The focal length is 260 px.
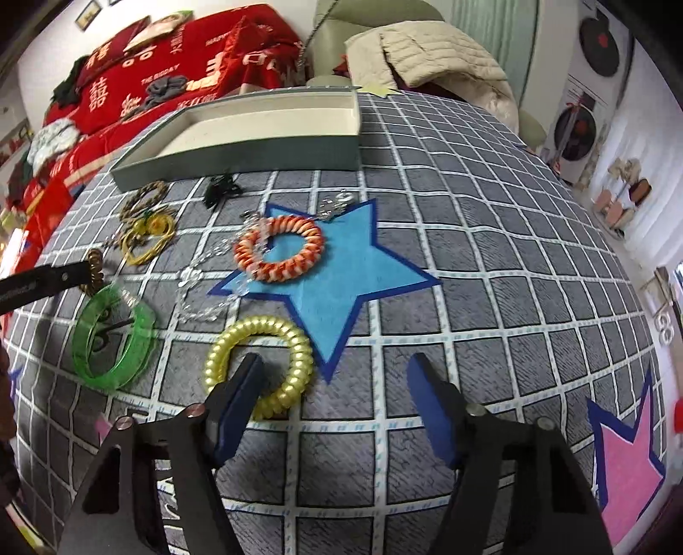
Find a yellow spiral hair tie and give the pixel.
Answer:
[258, 363]

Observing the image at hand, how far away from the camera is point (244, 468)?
95mm

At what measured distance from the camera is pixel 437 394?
8.2 cm

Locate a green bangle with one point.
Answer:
[113,337]

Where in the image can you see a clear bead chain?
[201,290]

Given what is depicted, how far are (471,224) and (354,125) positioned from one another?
20.9 cm

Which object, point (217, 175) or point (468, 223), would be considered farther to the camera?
point (217, 175)

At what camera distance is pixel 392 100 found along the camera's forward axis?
0.38 m

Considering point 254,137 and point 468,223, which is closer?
point 468,223

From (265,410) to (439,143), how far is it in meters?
0.33

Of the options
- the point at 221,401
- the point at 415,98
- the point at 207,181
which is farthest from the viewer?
the point at 415,98

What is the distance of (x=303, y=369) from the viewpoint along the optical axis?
0.12 m

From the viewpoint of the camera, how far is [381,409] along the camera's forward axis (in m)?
0.11

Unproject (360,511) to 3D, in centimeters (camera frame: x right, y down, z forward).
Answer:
(1.2, 9.6, 8.5)

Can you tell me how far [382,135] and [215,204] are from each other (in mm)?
208

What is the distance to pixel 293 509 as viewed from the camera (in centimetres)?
8.5

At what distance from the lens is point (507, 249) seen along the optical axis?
0.556ft

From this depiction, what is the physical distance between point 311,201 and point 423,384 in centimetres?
15.6

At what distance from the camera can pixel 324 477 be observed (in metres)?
0.10

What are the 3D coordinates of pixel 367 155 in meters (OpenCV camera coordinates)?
(0.034, -0.139, 0.242)

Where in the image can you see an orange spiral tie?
[278,249]
